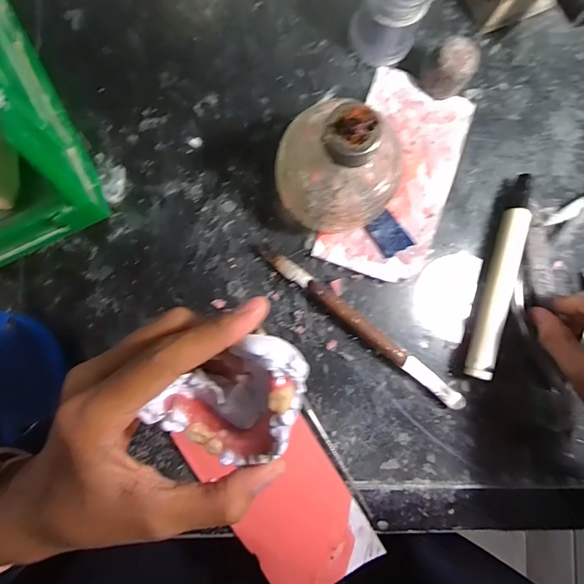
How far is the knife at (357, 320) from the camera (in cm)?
26.0
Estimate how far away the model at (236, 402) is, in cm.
15.8
